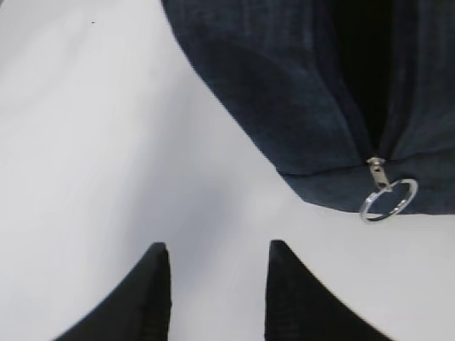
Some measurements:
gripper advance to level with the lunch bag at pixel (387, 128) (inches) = 1.6
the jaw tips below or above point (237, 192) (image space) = below
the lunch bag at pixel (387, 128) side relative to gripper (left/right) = right
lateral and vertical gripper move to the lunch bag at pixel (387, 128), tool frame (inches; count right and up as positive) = (2.4, 1.2)
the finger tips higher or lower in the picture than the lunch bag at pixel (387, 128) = lower
